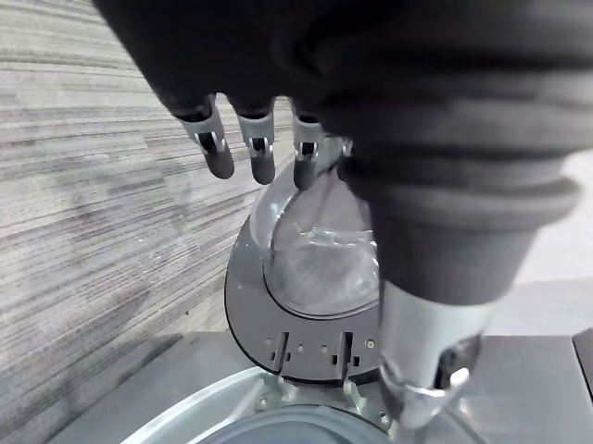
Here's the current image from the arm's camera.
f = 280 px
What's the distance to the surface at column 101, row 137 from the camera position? About 22.9 inches.
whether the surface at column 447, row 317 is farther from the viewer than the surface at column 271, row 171 Nope.
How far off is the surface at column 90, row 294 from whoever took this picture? About 20.4 inches.
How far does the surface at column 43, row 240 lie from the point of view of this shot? About 18.9 inches.
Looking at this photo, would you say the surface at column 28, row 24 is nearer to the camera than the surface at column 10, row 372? Nope.
